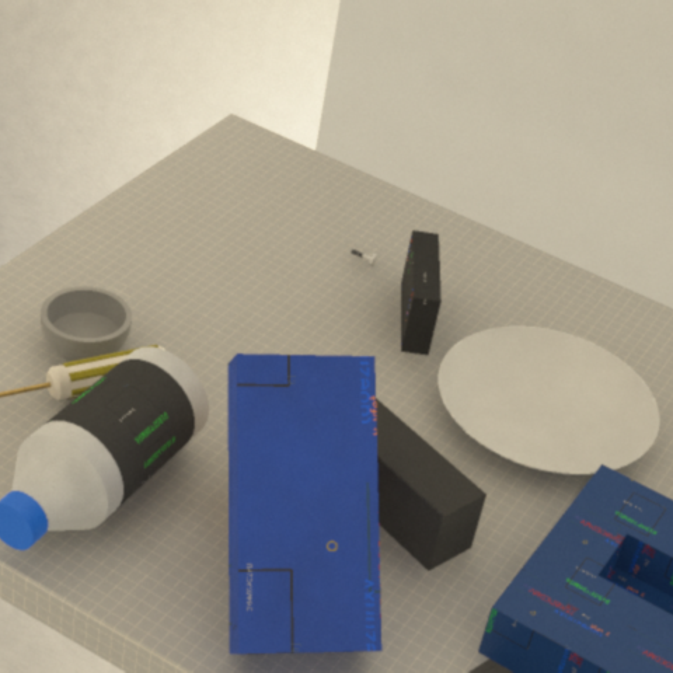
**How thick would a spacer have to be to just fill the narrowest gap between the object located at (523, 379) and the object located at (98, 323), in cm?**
20.4

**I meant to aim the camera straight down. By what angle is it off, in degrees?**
53

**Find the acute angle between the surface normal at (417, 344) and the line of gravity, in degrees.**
90

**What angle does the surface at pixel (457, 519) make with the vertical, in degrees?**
0

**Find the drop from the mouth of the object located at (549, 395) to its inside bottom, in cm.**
1.3

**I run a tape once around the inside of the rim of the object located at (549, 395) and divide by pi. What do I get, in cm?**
14.6

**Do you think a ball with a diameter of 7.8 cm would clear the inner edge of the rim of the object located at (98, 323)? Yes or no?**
No.

